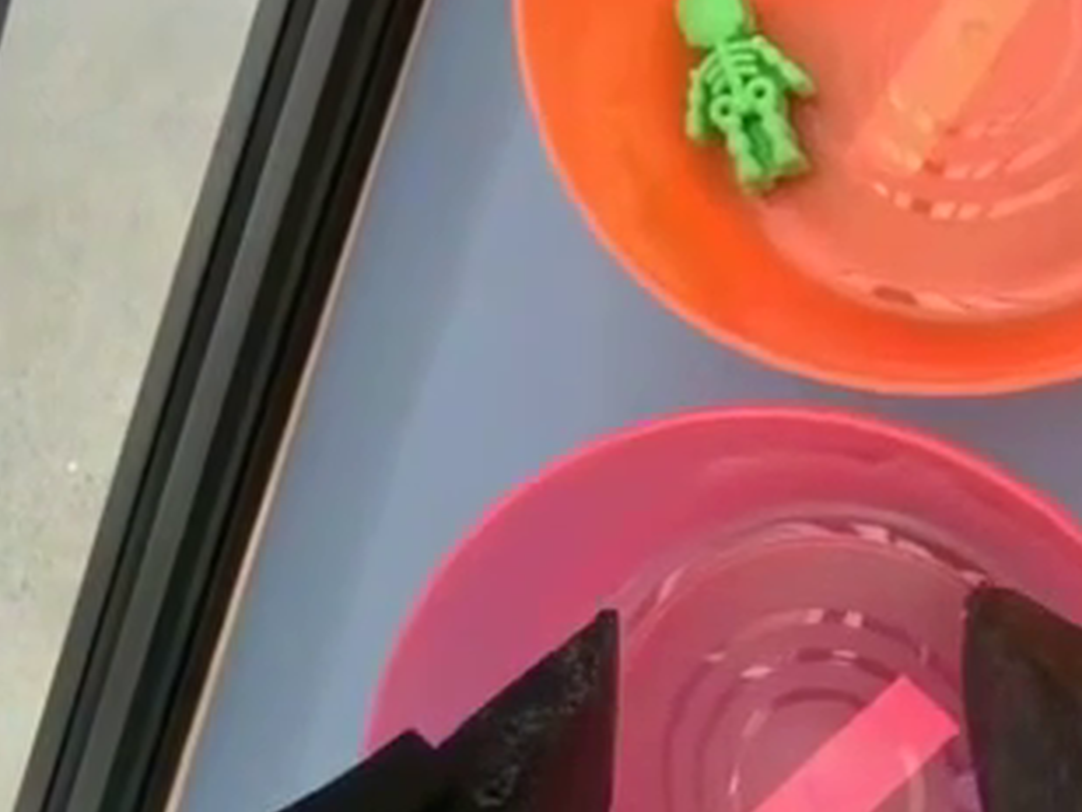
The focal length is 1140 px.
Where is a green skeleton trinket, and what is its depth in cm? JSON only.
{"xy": [747, 85], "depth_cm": 17.7}
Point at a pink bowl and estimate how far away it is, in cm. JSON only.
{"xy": [551, 561], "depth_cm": 17.1}
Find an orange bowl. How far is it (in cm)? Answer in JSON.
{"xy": [621, 201], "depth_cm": 15.9}
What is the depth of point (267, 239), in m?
0.21
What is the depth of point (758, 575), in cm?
18.4
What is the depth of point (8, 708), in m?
1.35
